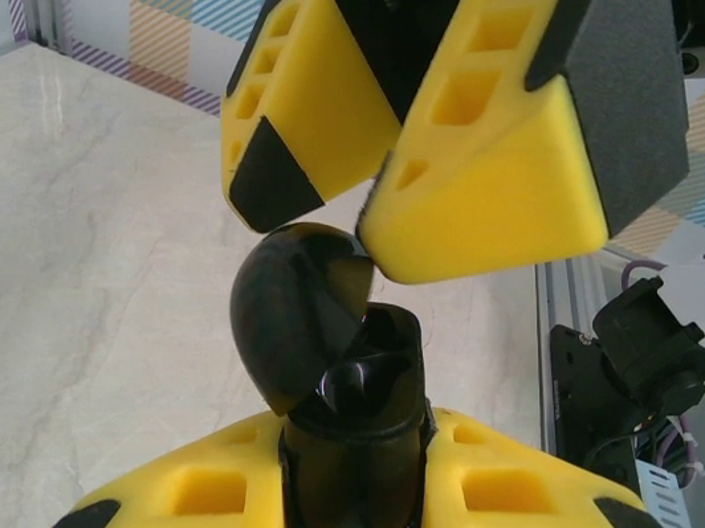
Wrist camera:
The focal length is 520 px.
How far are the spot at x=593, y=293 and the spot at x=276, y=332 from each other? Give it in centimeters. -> 63.9 centimeters
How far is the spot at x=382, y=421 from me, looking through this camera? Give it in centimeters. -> 6.9 centimeters
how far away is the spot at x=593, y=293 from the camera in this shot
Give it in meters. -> 0.632 meters
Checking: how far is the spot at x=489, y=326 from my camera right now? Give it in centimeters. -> 54.0 centimeters
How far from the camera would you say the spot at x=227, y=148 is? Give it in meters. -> 0.125 meters
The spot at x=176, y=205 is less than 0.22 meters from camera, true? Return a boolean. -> false
